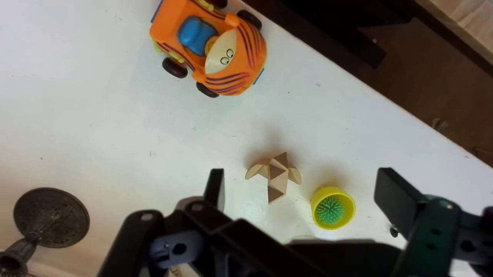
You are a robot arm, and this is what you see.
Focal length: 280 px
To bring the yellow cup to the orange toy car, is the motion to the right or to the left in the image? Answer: left
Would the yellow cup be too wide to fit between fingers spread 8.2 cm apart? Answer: No.
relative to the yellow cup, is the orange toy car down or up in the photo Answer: up
